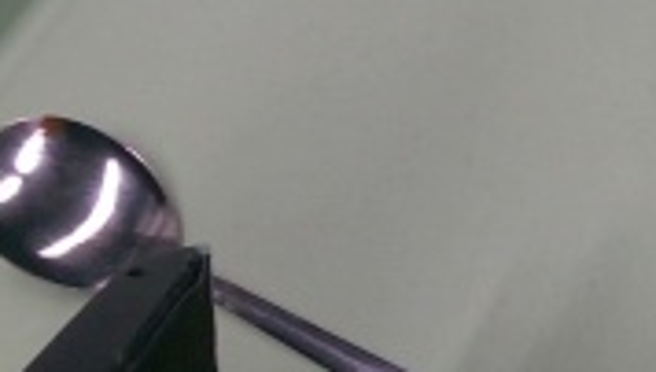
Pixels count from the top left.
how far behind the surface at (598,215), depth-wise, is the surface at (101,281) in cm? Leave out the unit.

3.1

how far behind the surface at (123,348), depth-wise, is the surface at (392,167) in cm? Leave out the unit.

9.3

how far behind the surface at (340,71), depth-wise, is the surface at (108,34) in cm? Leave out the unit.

3.3

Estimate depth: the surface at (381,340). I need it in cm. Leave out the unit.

15.4

